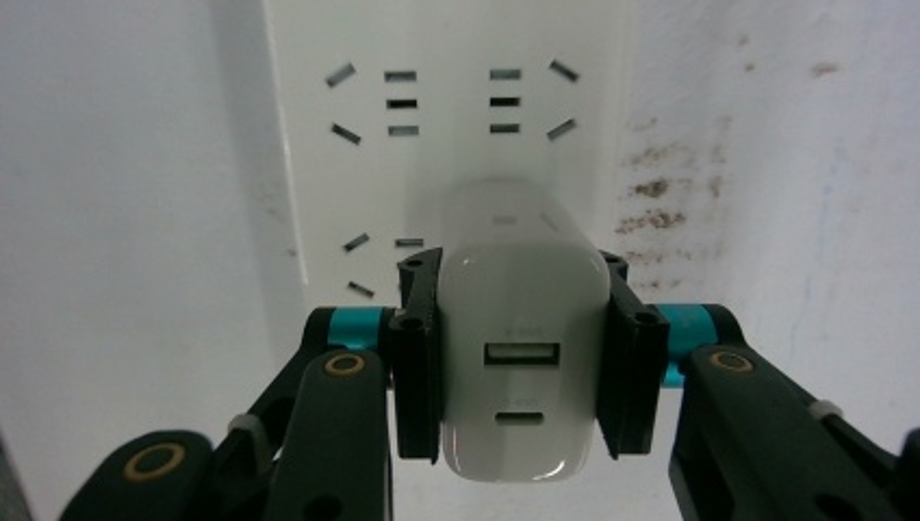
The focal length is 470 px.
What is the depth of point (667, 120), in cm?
14.4
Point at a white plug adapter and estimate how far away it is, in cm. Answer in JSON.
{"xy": [521, 278], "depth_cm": 7.9}
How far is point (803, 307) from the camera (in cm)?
16.8
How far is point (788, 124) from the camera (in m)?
0.146
